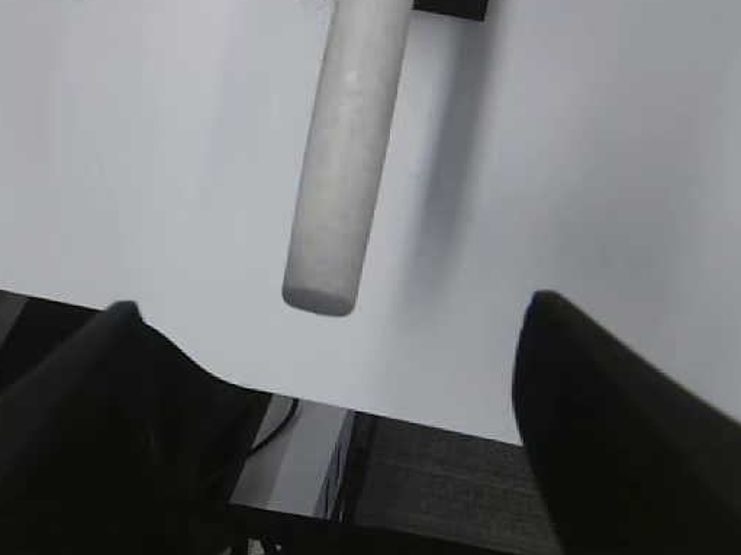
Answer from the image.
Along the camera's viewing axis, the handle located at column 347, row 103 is 159 mm out.
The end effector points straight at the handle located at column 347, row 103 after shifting 4 mm right and 28 mm up.
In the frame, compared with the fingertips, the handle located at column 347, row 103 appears higher.
